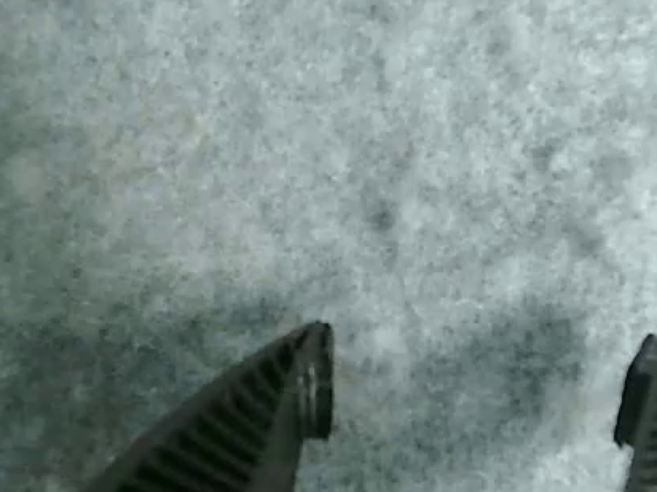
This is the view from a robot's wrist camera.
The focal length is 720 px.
The surface at <281, 359> lies at a distance from the surface at <456, 441> of about 4.2 cm.
The distance between the lens and the surface at <66, 226> is 15.0 cm.
Relative to the camera, the surface at <627, 123> sits at a depth of 13.5 cm.
Comparing the surface at <42, 160> with the surface at <281, 359>, the object at greater depth is the surface at <42, 160>.
The distance between the camera and the surface at <276, 309> comes out to 14.2 cm.
The range from the camera to the surface at <141, 285> is 14.7 cm.
Relative to the camera, the surface at <456, 441> sits at a depth of 13.4 cm.
